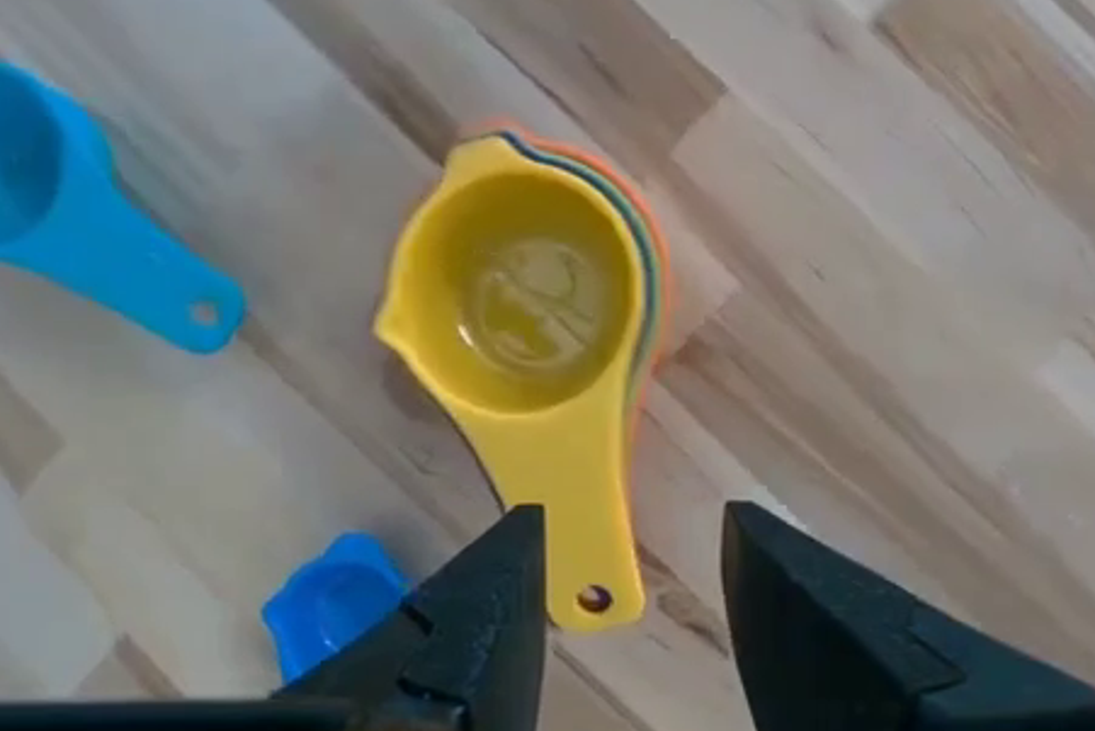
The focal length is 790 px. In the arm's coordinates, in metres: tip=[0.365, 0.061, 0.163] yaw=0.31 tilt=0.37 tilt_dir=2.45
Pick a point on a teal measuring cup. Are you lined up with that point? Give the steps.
Teal measuring cup: pixel (15, 200)
Spot straight below the gripper: (698, 430)
Error right in the picture ≈ -0.257 m
Error up in the picture ≈ 0.085 m
Picture right, in the arm's axes = (cos(yaw), sin(yaw)) = (cos(0.31), sin(0.31)) = (0.952, 0.305)
Picture up, in the arm's axes = (-sin(yaw), cos(yaw)) = (-0.305, 0.952)
Move = error right * picture right + error up * picture up = -0.257 * (0.952, 0.305) + 0.085 * (-0.305, 0.952) = (-0.271, 0.003) m
Goal = tip + move = (0.365, 0.061) + (-0.271, 0.003) = (0.094, 0.064) m
Distance to move = sqrt((-0.271)^2 + 0.003^2) = 0.271 m
Lined up (within 0.02 m)? 0.271 >= 0.02, so no
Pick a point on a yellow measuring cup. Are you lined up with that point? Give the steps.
Yellow measuring cup: pixel (513, 304)
Spot straight below the gripper: (698, 430)
Error right in the picture ≈ -0.059 m
Error up in the picture ≈ 0.043 m
Picture right, in the arm's axes = (cos(yaw), sin(yaw)) = (cos(0.31), sin(0.31)) = (0.952, 0.305)
Picture up, in the arm's axes = (-sin(yaw), cos(yaw)) = (-0.305, 0.952)
Move = error right * picture right + error up * picture up = -0.059 * (0.952, 0.305) + 0.043 * (-0.305, 0.952) = (-0.069, 0.023) m
Goal = tip + move = (0.365, 0.061) + (-0.069, 0.023) = (0.296, 0.084) m
Distance to move = sqrt((-0.069)^2 + 0.023^2) = 0.073 m
Lined up (within 0.02 m)? 0.073 >= 0.02, so no
